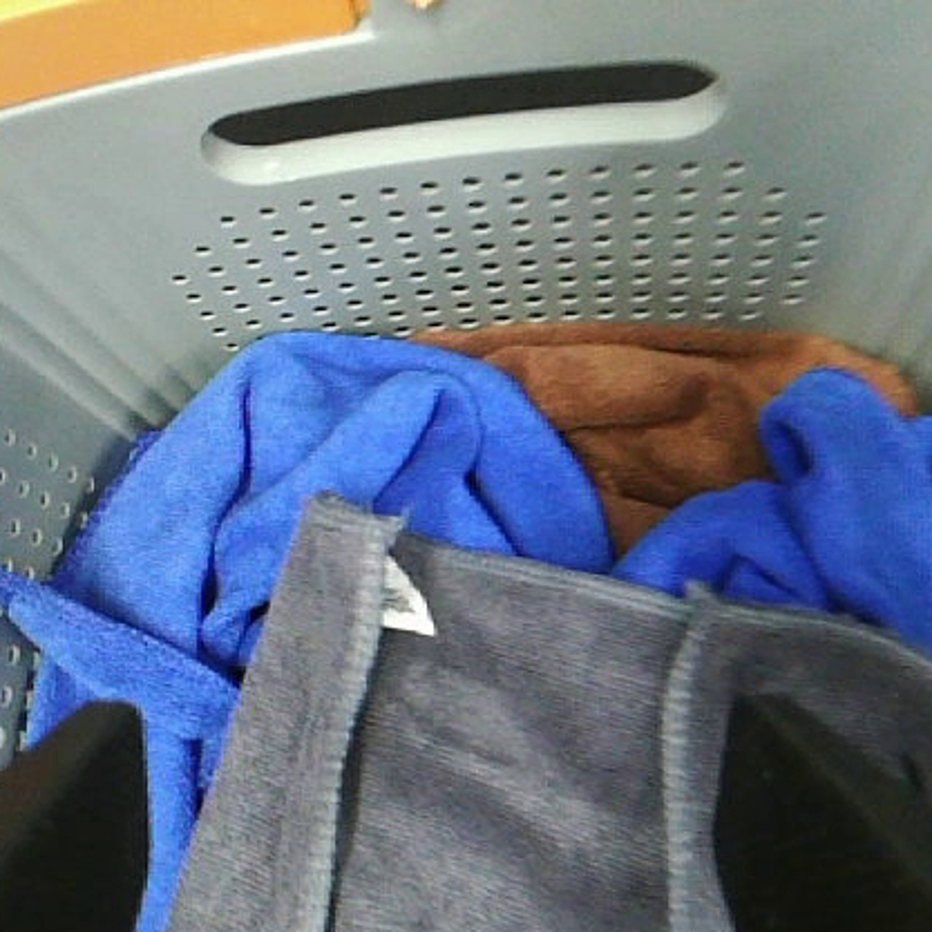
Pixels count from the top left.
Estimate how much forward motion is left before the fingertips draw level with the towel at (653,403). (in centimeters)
Close to 20.3 centimeters.
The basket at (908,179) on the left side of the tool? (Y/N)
N
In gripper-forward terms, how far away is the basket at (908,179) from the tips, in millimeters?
I'd say 153 millimeters.
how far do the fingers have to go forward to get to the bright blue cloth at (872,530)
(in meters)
Something like 0.138 meters.
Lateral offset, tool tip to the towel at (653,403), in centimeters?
I'd say 6.8 centimeters right.
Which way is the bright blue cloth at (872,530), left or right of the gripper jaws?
Pretty sure it's right.
